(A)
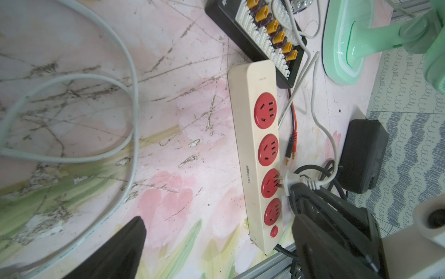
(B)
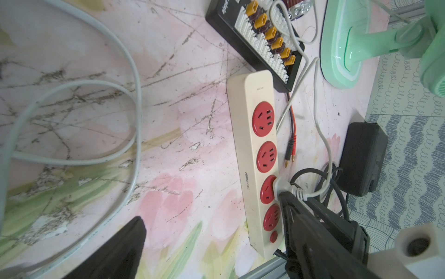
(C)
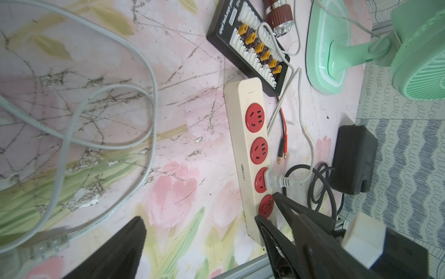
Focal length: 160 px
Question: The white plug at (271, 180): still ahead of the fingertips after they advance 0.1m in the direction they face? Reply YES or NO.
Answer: YES

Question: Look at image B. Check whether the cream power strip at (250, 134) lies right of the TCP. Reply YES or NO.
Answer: YES

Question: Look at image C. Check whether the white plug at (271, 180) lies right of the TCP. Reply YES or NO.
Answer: YES

